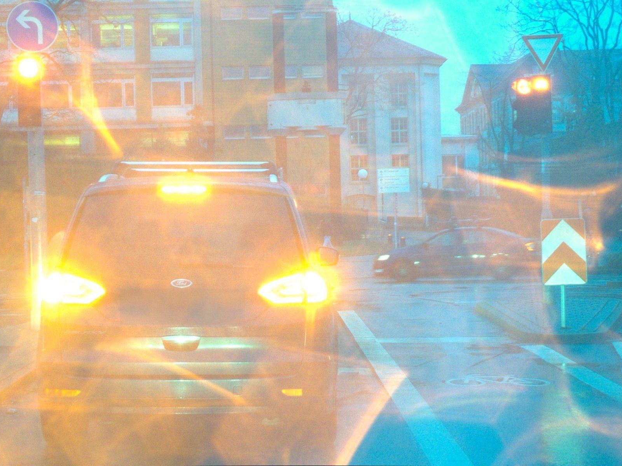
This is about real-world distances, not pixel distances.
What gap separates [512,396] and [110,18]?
6.36 meters

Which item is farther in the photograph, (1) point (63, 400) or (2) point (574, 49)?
(2) point (574, 49)

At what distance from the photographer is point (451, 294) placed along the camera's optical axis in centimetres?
1544

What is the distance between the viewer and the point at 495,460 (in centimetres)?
1523

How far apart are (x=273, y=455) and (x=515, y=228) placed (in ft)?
27.6

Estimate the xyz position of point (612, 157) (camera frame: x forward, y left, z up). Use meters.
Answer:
(15.20, -3.43, 0.86)

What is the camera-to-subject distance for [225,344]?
7502mm

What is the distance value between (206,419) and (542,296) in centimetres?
849

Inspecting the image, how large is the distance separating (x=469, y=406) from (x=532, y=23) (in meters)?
5.79

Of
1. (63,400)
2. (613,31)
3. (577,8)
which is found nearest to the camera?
(63,400)

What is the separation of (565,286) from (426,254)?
1626mm

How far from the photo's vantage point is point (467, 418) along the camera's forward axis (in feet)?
50.0

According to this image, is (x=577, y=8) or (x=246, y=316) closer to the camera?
(x=246, y=316)

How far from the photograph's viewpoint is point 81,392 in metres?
7.55

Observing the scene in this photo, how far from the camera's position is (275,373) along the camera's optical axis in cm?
754

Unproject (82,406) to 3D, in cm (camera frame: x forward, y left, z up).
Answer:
(755, 129, -98)

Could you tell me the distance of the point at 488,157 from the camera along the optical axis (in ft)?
50.4

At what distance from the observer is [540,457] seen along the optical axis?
15124 mm

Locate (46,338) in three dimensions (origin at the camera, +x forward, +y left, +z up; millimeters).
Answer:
(7552, 1504, -599)

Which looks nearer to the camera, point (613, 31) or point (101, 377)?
point (101, 377)

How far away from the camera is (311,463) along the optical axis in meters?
7.50

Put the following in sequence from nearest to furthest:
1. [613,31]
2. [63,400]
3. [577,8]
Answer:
[63,400]
[613,31]
[577,8]

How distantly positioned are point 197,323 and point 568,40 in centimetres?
1192
